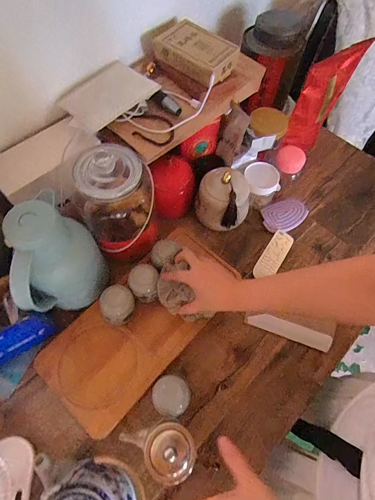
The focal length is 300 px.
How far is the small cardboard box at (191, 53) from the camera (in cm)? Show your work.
Opposite edges: (158, 35), (229, 74)
Real size ~ 16.6 cm
Apparent size = sqrt((229 - 158)**2 + (74 - 35)**2) = 81 px
Depth = focal length * real size / apparent size = 300 * 16.6 / 81 = 61.5 cm
